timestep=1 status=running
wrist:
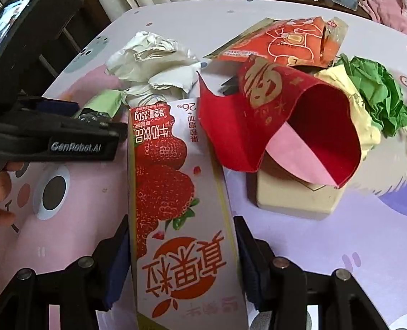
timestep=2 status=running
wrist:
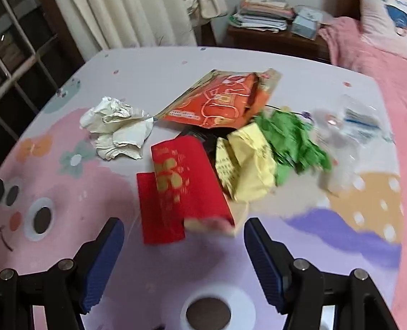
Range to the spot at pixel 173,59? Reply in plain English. The camera is 40.8 cm from the spot at pixel 173,59.
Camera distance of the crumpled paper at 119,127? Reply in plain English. Depth: 26.9 cm.
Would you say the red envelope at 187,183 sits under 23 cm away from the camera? yes
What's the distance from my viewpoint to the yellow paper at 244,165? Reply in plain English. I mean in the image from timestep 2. 20.1 cm or so.
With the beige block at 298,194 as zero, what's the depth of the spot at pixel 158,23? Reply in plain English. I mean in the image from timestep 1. Around 19.5 cm deeper.
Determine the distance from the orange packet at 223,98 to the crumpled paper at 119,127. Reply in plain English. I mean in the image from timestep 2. About 13.7 cm.
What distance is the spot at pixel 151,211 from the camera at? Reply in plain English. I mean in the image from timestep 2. The depth is 22.7 cm.
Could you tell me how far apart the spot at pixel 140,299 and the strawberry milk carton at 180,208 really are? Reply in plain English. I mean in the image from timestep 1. 4.9 cm
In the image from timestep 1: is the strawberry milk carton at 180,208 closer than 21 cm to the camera yes
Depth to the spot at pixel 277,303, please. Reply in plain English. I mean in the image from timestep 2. It's about 6.9 cm away.
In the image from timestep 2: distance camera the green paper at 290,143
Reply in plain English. Around 20.9 cm.
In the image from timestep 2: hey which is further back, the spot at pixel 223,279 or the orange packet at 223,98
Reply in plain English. Probably the orange packet at 223,98.
